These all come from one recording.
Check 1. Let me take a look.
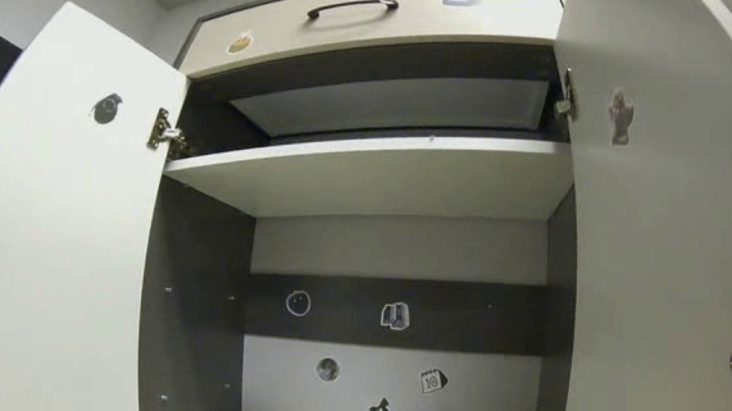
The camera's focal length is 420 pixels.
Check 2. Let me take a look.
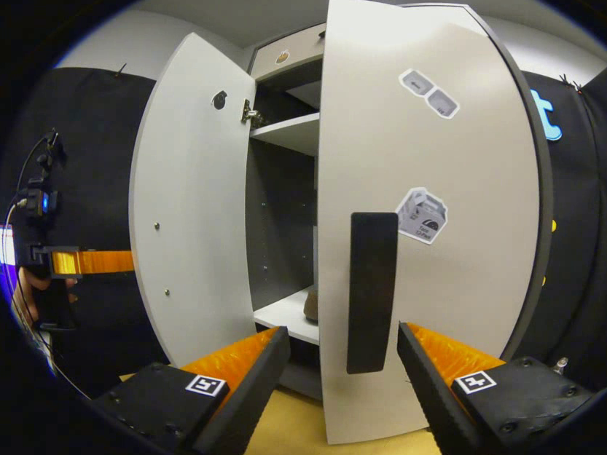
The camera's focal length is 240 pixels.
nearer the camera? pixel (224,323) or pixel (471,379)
pixel (471,379)
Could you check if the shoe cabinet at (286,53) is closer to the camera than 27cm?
no
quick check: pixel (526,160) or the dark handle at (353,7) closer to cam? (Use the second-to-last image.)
pixel (526,160)
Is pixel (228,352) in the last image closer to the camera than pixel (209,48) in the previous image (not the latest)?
yes
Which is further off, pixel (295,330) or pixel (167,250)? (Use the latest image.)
pixel (295,330)
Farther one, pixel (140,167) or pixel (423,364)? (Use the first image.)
pixel (423,364)
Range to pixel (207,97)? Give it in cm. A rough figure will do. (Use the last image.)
35cm
